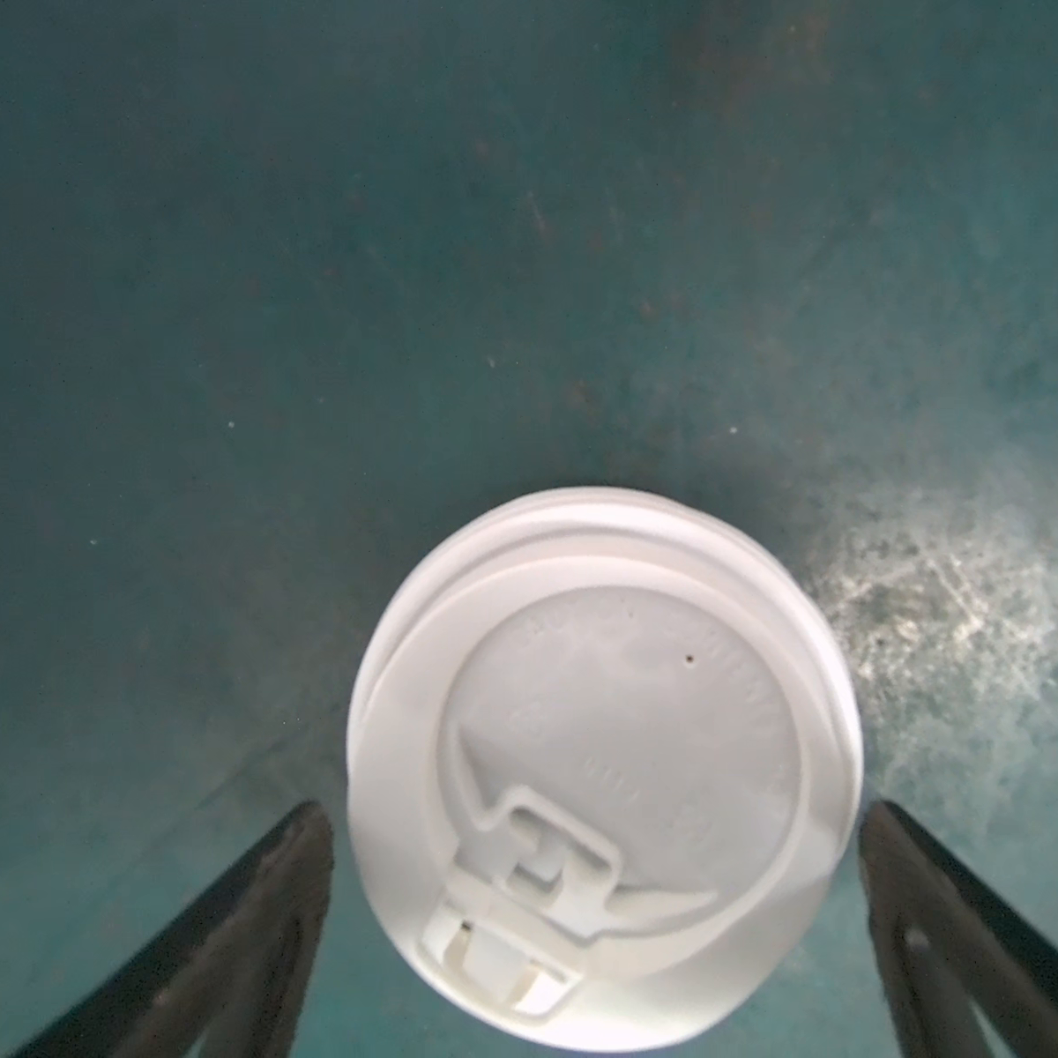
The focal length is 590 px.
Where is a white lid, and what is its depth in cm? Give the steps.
Position in the image: (604, 721)
Opposite edges: (362, 668), (832, 870)
Apparent size = sqrt((832 - 362)**2 + (870 - 668)**2) = 512 px
Real size ~ 7.8 cm
Depth = focal length * real size / apparent size = 590 * 7.8 / 512 = 9.0 cm
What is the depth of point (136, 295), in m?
0.103
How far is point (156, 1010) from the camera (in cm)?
6.0
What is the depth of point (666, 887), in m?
0.092
